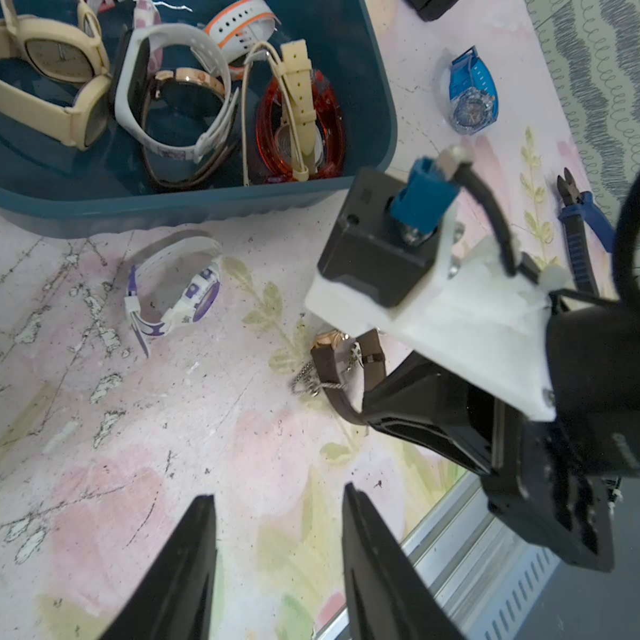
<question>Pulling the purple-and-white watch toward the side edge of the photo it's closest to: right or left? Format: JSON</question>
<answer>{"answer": "left"}</answer>
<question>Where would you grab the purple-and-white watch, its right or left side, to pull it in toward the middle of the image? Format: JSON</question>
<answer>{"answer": "right"}</answer>
